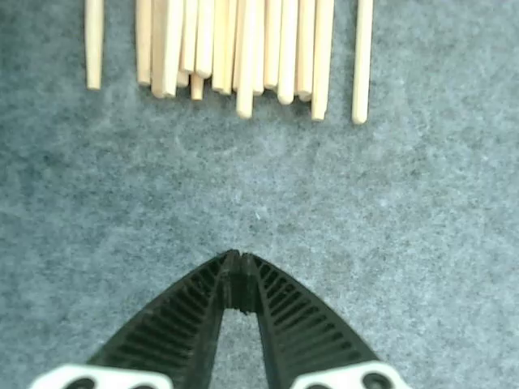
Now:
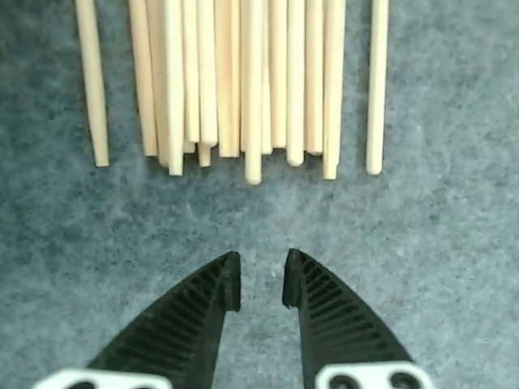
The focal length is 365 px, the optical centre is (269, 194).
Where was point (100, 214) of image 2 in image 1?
[86, 140]
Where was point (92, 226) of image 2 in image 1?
[75, 152]
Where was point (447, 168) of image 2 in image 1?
[427, 127]
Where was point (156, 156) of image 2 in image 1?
[149, 86]
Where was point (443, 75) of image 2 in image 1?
[423, 42]
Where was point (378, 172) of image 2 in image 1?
[363, 121]
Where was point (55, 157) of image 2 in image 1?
[46, 80]
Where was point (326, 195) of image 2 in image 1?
[313, 142]
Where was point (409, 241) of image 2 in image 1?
[392, 194]
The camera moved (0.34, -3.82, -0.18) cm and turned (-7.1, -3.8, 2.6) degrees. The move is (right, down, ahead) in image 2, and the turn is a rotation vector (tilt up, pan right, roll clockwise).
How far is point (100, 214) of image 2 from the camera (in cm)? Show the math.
In image 1: (86, 140)
Lens distortion: small
Corrected for the turn = (86, 140) rotated by (7.1, 3.8, -2.6) degrees = (108, 103)
Parallax in y = 103 - 214 = -111 px
Pixels from centre = 103 - 194 = -91 px
Depth = (focal length * move down - pixels from centre * move ahead) / parallax = (365 * (-3.82) - (-91) * (-0.18)) / (-111) = (-1394.3 - 16.38) / (-111) = -1410.68 / (-111) = 12.7 cm
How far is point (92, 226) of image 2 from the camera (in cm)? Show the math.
In image 1: (75, 152)
Lens distortion: small
Corrected for the turn = (75, 152) rotated by (7.1, 3.8, -2.6) degrees = (99, 116)
Parallax in y = 116 - 226 = -110 px
Pixels from centre = 116 - 194 = -78 px
Depth = (focal length * move down - pixels from centre * move ahead) / parallax = (365 * (-3.82) - (-78) * (-0.18)) / (-110) = (-1394.3 - 14.04) / (-110) = -1408.34 / (-110) = 12.8 cm
